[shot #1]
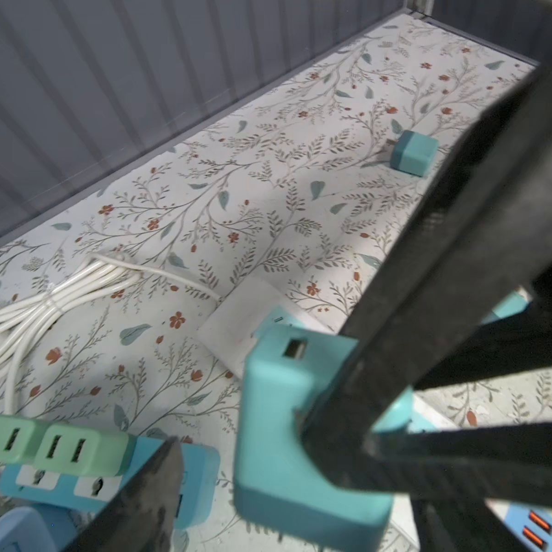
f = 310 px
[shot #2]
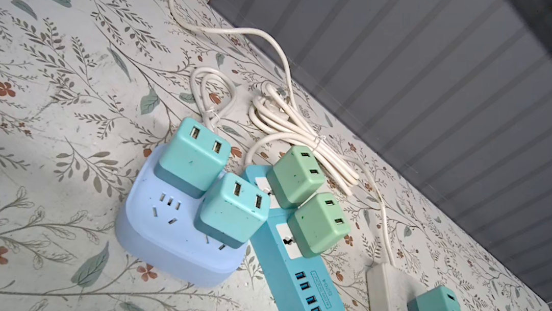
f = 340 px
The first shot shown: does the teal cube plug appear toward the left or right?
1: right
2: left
1
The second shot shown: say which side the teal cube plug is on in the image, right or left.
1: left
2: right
1
